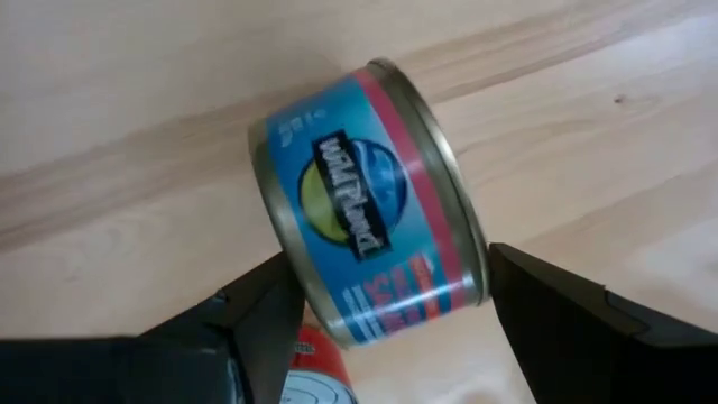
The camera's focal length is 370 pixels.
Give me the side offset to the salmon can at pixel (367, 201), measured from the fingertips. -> For the salmon can at pixel (367, 201): 8 mm to the left.
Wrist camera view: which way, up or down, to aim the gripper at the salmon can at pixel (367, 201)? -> The answer is up.
